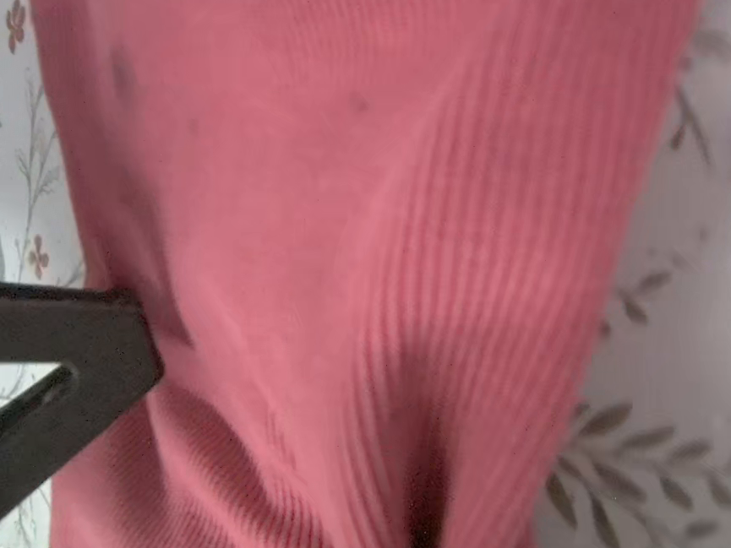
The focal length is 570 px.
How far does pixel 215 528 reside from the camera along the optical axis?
0.129m

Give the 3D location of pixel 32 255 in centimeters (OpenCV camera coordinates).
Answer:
(-11.6, -0.5, 21.5)

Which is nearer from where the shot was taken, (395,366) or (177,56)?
(395,366)

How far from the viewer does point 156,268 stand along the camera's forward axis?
0.453 feet

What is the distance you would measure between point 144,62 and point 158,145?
0.016 metres

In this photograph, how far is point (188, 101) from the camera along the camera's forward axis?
118mm

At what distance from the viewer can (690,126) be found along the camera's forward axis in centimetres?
8.0

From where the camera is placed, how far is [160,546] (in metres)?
0.138

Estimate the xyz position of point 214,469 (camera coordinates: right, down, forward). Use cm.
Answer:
(-3.3, 4.1, 12.9)

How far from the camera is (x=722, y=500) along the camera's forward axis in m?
0.076

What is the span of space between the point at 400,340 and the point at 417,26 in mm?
44

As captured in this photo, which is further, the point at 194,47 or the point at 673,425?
the point at 194,47

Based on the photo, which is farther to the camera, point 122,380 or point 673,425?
point 122,380

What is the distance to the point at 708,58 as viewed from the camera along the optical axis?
7.8 cm

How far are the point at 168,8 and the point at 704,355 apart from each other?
112 millimetres

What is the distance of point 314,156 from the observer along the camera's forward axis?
3.80 inches

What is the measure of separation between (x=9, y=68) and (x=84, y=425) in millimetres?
164

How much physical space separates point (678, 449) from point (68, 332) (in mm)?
109

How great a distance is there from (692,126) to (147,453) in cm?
13.9

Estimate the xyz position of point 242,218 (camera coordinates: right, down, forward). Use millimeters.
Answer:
(-22, -9, 110)

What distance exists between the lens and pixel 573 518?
90 millimetres
